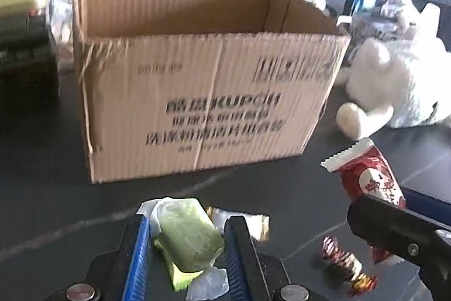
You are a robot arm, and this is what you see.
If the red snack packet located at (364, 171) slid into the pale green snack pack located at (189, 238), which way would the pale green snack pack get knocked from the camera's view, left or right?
left
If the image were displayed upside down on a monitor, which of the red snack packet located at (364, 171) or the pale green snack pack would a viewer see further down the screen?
the red snack packet
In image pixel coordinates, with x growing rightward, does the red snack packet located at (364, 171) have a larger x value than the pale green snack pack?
yes
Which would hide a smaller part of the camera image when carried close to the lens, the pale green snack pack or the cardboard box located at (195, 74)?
the pale green snack pack
